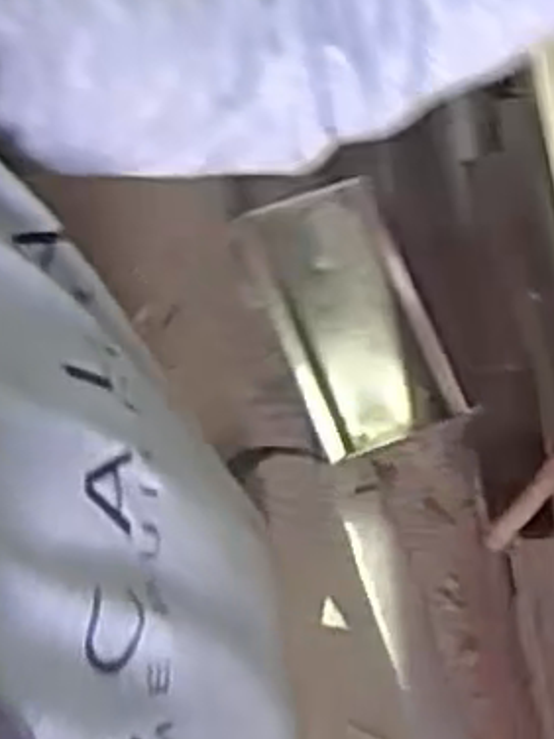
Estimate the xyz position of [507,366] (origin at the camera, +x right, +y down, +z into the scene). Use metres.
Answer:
(0.282, -0.004, 1.549)

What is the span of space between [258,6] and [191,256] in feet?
3.580

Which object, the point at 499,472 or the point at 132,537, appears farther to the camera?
the point at 499,472

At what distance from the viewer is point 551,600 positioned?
1464 millimetres

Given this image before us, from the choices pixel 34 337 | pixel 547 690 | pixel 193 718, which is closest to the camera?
pixel 34 337

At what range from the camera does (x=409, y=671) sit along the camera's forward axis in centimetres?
148.0

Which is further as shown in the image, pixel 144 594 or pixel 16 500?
pixel 144 594

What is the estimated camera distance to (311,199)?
4.771ft

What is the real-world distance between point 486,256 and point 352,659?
494 mm

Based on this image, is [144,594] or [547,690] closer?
[144,594]

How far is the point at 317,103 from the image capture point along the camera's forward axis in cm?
44.3

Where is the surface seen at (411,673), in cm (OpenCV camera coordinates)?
(15.6, 34.8, 148.2)

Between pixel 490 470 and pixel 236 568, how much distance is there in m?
1.177

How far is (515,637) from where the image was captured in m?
1.464

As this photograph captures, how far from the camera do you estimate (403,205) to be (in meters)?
1.545

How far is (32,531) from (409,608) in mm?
1231

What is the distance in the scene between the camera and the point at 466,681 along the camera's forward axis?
4.808 ft

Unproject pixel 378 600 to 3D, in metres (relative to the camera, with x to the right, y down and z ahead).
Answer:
(0.119, 0.269, 1.505)

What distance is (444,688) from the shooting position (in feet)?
4.815

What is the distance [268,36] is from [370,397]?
1.042 metres

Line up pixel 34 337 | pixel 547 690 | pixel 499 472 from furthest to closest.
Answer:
pixel 499 472, pixel 547 690, pixel 34 337

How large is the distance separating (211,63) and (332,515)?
115.4 centimetres

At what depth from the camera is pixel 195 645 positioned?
1.361 ft
